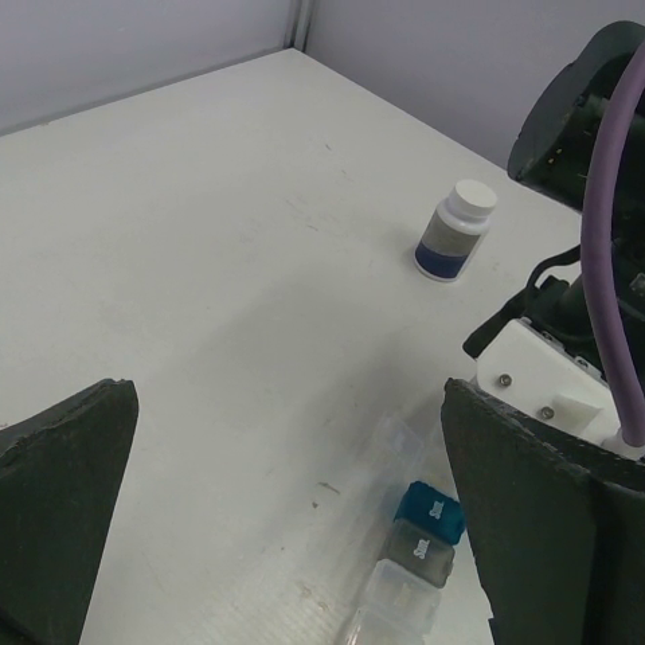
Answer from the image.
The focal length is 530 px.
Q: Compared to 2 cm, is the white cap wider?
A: yes
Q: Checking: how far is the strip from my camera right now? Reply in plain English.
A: The strip sits about 32.5 cm away.
